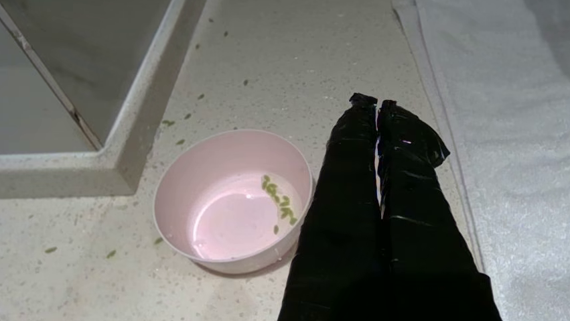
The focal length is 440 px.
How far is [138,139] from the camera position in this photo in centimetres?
40.4

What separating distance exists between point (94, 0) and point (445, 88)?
326mm

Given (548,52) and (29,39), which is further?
(548,52)

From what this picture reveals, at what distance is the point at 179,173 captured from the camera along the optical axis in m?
0.360

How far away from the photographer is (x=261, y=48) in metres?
0.504

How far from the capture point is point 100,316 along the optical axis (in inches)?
13.17

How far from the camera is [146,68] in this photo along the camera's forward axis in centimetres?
43.9

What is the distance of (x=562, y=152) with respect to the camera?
360mm

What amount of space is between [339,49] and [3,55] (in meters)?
0.309

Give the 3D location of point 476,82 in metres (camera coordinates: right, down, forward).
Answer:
(0.193, -0.079, 0.425)

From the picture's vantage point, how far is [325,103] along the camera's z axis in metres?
0.437

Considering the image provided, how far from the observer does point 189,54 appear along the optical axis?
1.676 feet

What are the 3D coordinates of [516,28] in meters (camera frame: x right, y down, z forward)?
(0.256, -0.146, 0.460)

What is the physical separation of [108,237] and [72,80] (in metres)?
0.127

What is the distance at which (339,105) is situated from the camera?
0.433 meters

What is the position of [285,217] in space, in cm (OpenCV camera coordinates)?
(0.0, 4.5, 35.6)

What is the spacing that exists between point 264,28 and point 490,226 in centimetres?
34.2

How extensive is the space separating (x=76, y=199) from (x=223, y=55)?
214mm

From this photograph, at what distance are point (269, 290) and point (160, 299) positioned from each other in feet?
0.265
